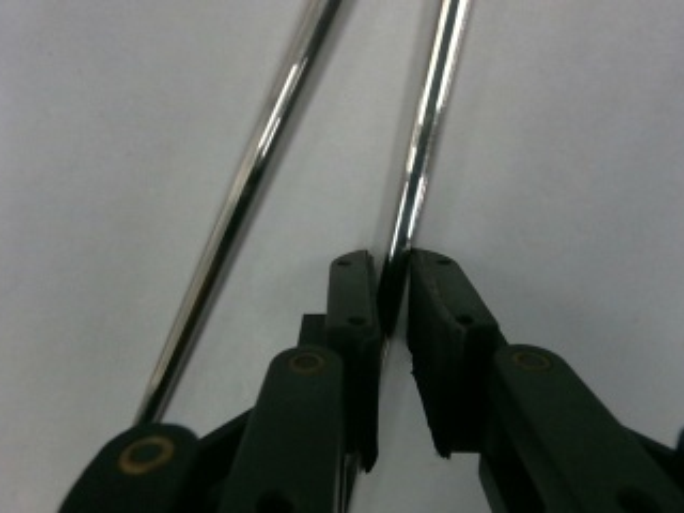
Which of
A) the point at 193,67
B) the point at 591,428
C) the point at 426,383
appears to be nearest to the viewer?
the point at 591,428

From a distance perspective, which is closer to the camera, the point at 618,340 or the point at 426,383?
the point at 426,383

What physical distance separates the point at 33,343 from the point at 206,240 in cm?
5.2

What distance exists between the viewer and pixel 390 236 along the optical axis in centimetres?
10.8

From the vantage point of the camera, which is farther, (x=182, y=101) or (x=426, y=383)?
(x=182, y=101)

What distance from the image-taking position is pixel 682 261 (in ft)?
0.345

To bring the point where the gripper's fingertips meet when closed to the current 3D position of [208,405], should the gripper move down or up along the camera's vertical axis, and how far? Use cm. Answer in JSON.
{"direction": "down", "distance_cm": 3.0}

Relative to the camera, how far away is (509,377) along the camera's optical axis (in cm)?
6.4

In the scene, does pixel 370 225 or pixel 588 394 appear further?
pixel 370 225

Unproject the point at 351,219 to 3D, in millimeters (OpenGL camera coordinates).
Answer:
(2, 9, -108)

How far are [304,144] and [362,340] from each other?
5.3 centimetres

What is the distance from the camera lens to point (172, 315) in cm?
11.4

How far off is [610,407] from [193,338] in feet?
0.341

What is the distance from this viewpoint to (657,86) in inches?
3.91

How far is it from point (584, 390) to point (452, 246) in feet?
0.169

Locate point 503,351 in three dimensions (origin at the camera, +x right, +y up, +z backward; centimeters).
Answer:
(2.5, -1.5, -7.0)

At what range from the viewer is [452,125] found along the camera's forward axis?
0.338 ft

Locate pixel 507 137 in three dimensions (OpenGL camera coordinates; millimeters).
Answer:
(37, 27, -103)

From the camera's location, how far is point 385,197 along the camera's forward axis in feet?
0.350

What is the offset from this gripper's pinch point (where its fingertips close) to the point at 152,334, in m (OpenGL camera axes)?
(-0.059, -0.012, -0.002)

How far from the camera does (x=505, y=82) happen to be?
101 millimetres

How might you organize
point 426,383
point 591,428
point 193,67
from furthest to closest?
point 193,67 > point 426,383 > point 591,428

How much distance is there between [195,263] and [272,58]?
5.0 centimetres

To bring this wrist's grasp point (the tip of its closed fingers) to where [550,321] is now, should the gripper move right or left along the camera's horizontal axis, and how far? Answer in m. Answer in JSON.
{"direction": "right", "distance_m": 0.037}

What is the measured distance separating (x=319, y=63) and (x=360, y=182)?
2.8 cm

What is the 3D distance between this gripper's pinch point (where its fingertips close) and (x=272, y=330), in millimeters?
31

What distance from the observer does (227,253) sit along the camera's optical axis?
0.363 feet
